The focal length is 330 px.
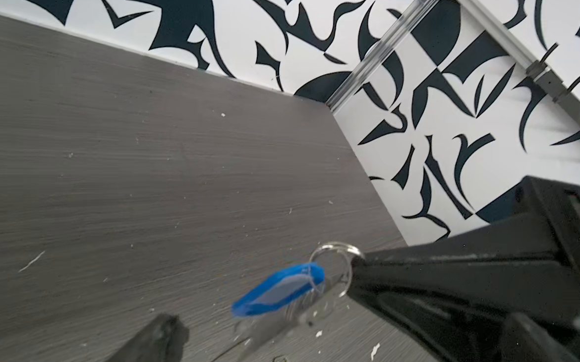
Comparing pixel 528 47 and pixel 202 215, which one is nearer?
pixel 202 215

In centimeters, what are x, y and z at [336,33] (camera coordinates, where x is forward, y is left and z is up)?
(79.3, -11.9, 34.6)

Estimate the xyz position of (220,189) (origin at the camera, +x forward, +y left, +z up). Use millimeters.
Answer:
(532, 100, -10)

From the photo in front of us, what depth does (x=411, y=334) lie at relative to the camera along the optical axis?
0.140m

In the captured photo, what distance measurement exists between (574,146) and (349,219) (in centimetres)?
47.6

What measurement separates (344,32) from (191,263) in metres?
0.628

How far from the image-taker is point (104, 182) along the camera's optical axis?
1.417 ft

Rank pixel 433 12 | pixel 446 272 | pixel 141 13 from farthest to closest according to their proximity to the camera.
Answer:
1. pixel 433 12
2. pixel 141 13
3. pixel 446 272

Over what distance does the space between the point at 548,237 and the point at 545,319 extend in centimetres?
3.1

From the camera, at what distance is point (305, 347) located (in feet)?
1.523

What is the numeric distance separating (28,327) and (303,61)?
68.6 centimetres

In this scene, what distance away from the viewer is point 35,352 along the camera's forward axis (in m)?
0.319

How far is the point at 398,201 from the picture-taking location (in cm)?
87.3

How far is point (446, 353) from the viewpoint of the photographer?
13.5 centimetres

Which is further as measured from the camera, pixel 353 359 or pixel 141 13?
pixel 141 13

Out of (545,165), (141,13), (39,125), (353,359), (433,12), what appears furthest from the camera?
(433,12)

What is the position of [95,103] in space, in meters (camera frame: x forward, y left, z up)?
(0.488, 0.259, 0.102)

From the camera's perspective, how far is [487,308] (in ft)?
0.362

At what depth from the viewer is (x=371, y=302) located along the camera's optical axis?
139 mm

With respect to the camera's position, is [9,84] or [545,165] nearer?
[9,84]

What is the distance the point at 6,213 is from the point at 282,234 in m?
0.328

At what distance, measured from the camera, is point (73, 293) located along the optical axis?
1.161ft

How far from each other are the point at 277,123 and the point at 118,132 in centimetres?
33.8
